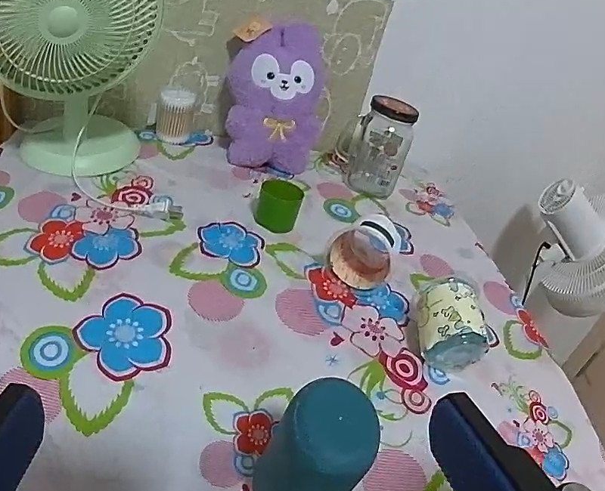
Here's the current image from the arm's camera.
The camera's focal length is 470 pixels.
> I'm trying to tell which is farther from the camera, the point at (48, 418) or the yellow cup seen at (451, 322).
The yellow cup seen at (451, 322).
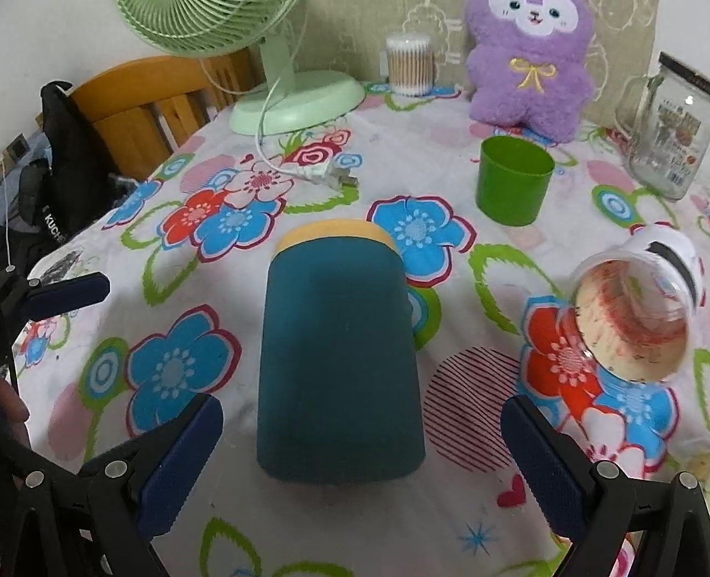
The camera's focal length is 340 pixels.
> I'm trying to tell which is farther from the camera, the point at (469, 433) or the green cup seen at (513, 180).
The green cup seen at (513, 180).
